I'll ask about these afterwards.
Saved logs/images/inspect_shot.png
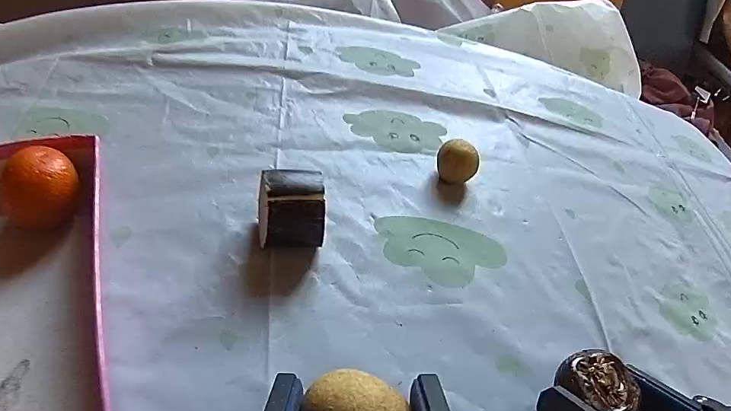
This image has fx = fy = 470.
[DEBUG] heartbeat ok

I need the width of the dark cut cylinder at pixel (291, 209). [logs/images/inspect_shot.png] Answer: 0.028m
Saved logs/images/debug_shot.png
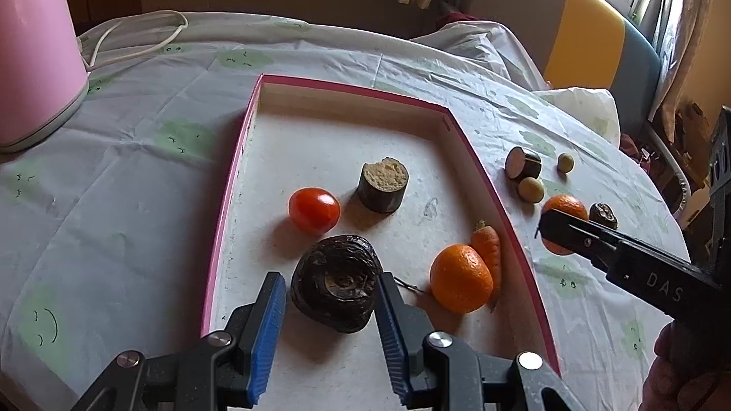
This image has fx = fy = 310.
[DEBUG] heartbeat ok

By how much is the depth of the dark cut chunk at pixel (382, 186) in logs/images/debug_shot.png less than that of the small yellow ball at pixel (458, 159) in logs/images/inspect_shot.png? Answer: 0.058m
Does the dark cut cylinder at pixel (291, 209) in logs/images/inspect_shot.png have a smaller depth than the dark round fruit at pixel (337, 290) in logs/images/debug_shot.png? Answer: No
